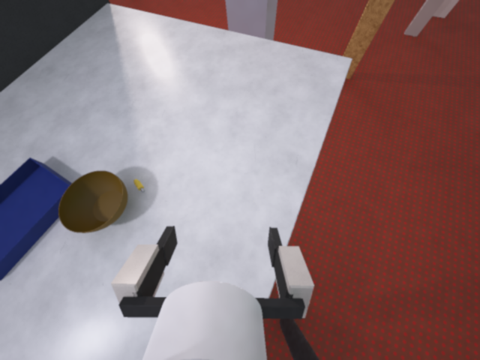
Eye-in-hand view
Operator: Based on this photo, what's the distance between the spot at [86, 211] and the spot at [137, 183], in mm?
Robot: 117
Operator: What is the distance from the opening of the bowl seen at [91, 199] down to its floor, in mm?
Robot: 48
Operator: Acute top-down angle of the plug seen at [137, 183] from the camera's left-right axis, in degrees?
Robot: 48
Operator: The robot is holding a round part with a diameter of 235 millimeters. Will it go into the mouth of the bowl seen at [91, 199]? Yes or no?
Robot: no
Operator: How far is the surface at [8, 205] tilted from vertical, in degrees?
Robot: 90
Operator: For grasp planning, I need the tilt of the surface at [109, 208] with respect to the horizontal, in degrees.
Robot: 0
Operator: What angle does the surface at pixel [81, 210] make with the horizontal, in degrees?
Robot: 50
